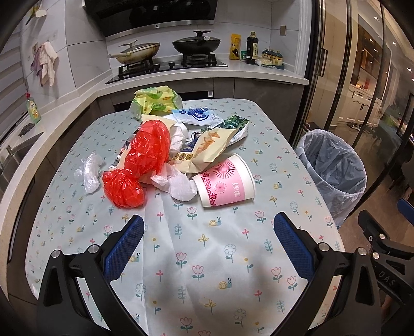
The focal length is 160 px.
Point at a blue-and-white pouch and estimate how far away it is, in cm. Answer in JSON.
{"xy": [197, 115], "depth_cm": 41.6}
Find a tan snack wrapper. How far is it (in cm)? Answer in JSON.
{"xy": [207, 147], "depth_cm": 24.5}
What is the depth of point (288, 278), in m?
0.16
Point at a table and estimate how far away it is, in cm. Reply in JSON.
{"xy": [207, 258], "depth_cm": 19.1}
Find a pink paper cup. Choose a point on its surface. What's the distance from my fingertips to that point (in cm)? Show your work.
Where the fingertips would meet: pixel (207, 209), depth ≈ 13.1 cm
Pink paper cup: pixel (225, 183), depth ≈ 23.3 cm
Ahead = object depth − fingertip depth = 23.3 − 13.1 = 10.2 cm
Right of the fingertips ≈ 2.6 cm
Down from the fingertips ≈ -1.1 cm
Total distance = √(ahead² + right² + down²) = √(10.2² + 2.6² + (-1.1)²) = 10.6 cm
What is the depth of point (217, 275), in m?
0.17
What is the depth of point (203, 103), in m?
0.54
